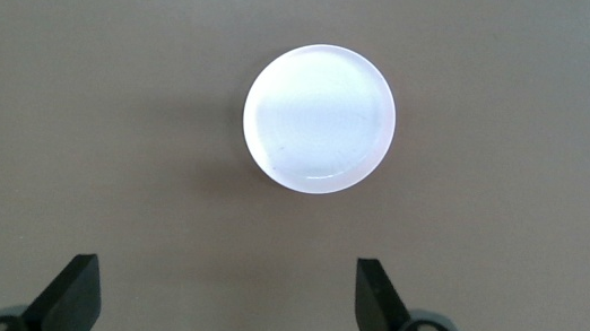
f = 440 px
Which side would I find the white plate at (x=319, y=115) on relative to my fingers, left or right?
right
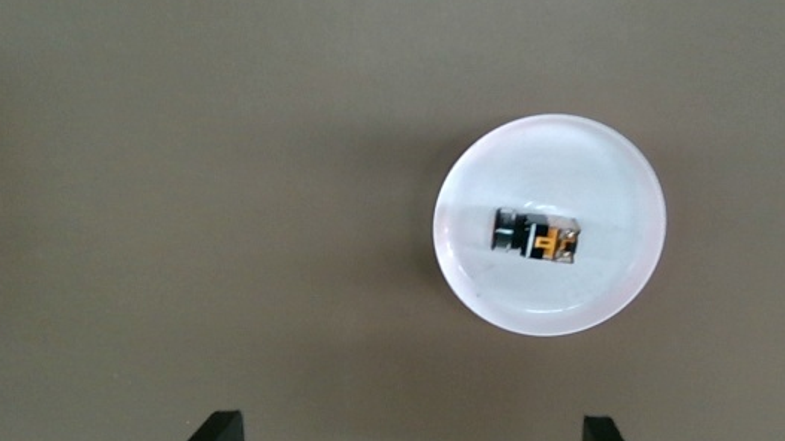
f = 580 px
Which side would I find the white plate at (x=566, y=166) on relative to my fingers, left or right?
right
